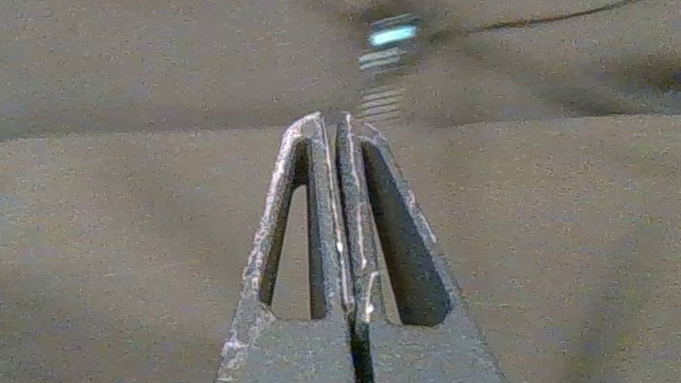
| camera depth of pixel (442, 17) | 269 millimetres |
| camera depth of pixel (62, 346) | 225 millimetres |
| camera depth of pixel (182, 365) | 229 millimetres |
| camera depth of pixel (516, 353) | 247 millimetres |
